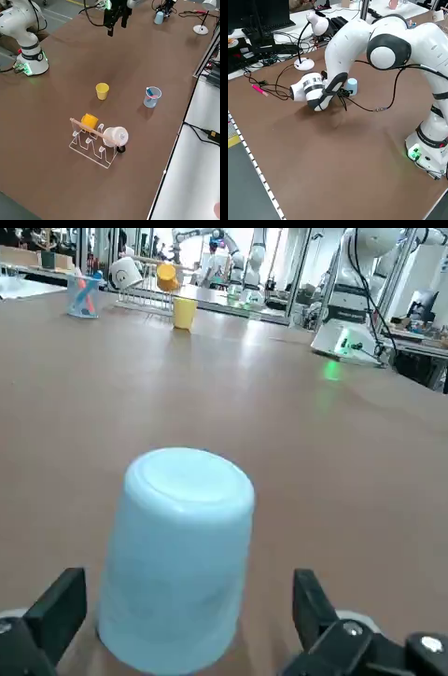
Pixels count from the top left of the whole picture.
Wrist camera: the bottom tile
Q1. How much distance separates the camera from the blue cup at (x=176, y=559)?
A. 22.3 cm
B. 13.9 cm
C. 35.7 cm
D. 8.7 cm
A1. B

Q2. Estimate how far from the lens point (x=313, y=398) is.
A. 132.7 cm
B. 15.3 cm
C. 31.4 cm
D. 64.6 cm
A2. D

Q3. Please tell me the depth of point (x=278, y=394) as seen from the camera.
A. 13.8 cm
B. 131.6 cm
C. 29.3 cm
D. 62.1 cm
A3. D

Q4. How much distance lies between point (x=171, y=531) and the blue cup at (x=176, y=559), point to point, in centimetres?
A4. 1.2 cm

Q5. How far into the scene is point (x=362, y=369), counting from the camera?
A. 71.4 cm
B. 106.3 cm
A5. B

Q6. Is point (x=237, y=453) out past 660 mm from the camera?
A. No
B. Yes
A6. A

